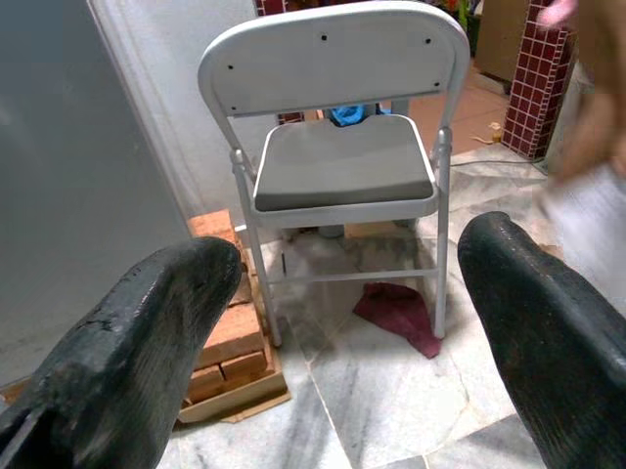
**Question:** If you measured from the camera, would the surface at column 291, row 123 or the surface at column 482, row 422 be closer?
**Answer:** surface at column 482, row 422

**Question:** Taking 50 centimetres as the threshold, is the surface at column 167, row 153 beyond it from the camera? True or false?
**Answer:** True

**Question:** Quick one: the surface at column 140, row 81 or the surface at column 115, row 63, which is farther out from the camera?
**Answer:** surface at column 140, row 81

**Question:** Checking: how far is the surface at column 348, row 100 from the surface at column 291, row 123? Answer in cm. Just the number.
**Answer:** 38.9

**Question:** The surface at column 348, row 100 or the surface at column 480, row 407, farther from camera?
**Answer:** surface at column 480, row 407

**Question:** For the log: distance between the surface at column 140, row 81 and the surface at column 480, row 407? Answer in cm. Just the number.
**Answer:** 103.3

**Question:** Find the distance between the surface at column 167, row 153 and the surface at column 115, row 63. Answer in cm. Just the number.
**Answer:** 49.6

